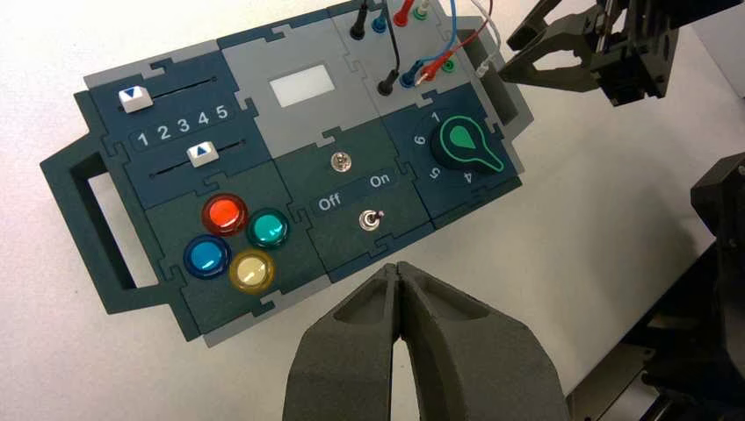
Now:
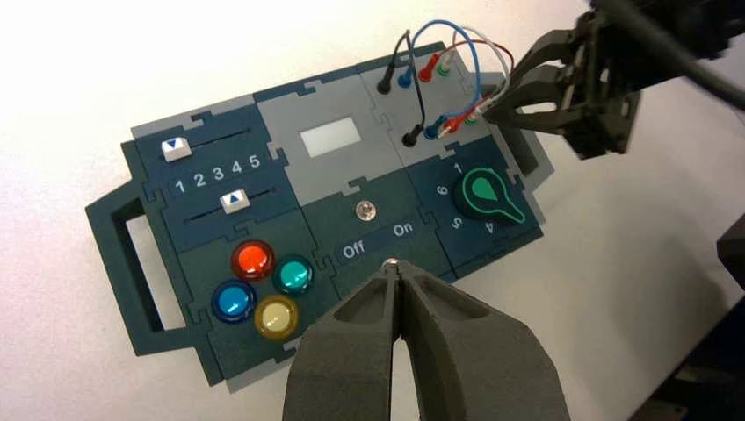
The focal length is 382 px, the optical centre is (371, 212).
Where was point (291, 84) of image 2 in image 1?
[257, 29]
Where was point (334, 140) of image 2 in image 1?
[306, 89]
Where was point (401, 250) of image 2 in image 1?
[378, 201]
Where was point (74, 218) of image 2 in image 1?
[33, 179]
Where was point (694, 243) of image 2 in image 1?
[670, 194]
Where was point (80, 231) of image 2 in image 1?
[40, 192]
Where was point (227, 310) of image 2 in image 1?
[201, 265]
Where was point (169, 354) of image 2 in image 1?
[143, 311]
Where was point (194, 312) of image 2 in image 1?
[166, 269]
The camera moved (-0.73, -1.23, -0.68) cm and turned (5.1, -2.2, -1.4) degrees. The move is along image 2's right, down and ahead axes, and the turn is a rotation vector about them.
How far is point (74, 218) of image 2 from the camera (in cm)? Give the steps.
In image 1: (33, 179)
Lens distortion: small
Without the rotation = (33, 179) rotated by (-5.1, 2.2, 1.4) degrees = (60, 206)
Shift in x = 60 - 74 = -14 px
Pixels from centre = 60 - 371 = -311 px
Depth = (focal length * move right - pixels from centre * move ahead) / shift = (382 * (-0.73) - (-311) * (-0.68)) / (-14) = (-278.86 - 211.48) / (-14) = -490.34 / (-14) = 35.0 cm
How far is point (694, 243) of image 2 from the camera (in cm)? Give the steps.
In image 1: (670, 194)
Lens distortion: small
Without the rotation = (670, 194) rotated by (-5.1, 2.2, 1.4) degrees = (695, 236)
Shift in y = 236 - 243 = -7 px, too small to triangulate
Estimated depth ~ 50.4 cm
